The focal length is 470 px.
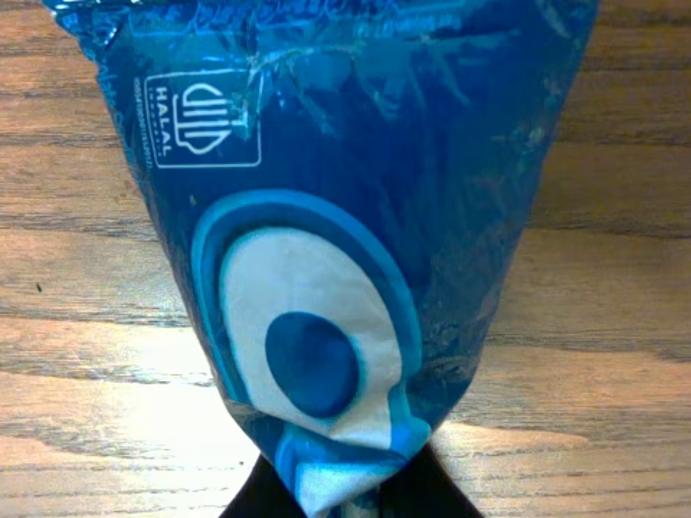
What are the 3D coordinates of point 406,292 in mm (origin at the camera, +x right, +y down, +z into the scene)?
(8, 4, 60)

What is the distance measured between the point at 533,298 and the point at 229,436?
6.9 cm

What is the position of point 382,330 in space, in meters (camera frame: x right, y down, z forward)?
(0.005, 0.009, 0.061)

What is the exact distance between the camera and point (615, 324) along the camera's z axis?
0.093 meters

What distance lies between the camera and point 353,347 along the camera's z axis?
6.1 centimetres

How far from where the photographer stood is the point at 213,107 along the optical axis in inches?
2.11

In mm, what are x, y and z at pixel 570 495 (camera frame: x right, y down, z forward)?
(52, 55, 109)

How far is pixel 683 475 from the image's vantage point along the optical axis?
4.20 inches

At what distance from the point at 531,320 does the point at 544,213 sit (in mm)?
21

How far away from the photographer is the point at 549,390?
98 mm

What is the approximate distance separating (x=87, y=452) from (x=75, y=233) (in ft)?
0.170

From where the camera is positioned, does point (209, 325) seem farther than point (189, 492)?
No

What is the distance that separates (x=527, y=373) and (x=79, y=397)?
9.4 centimetres

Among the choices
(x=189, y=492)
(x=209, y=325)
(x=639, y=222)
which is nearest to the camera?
(x=209, y=325)

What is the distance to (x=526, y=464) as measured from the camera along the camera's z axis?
0.105m

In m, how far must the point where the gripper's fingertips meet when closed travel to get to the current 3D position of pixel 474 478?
0.037

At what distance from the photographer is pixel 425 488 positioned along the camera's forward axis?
0.194 ft

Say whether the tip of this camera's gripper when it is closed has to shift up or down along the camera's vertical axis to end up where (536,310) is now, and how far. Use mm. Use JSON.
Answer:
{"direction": "up", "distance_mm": 25}

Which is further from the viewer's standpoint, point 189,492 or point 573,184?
point 189,492

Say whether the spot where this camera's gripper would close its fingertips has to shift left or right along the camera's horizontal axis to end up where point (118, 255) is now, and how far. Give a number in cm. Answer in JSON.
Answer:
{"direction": "left", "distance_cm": 4.0}

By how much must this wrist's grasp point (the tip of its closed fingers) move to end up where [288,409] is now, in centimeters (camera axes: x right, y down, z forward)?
(-0.5, -1.4, -3.0)

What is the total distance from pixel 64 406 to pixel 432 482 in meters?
0.080

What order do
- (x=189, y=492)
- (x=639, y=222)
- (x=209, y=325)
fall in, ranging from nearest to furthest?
(x=209, y=325) → (x=639, y=222) → (x=189, y=492)

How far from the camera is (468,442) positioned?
102mm

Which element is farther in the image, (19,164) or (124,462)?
(124,462)

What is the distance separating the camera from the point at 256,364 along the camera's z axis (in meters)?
0.063
